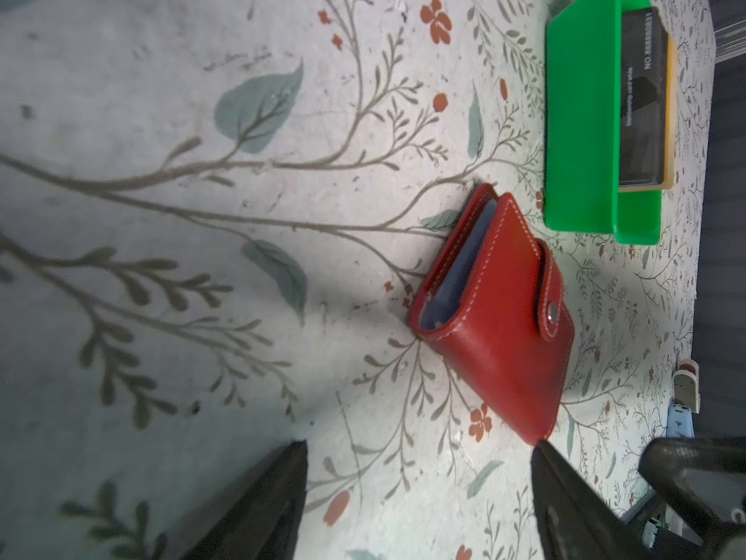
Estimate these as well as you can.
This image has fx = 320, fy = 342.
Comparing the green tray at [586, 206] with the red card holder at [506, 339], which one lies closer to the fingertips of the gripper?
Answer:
the red card holder
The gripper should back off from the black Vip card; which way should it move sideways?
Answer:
left
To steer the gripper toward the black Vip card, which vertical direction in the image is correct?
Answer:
up
